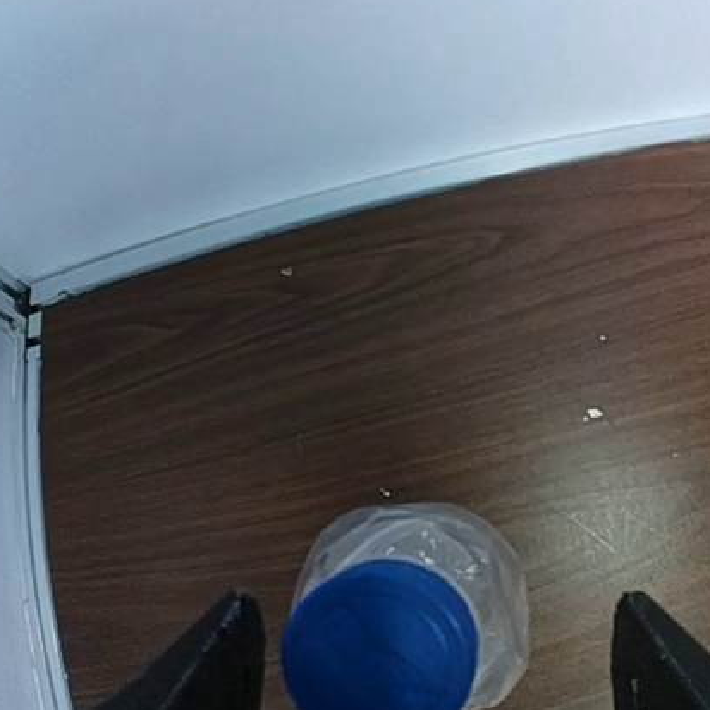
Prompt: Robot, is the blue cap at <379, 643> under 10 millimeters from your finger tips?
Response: nope

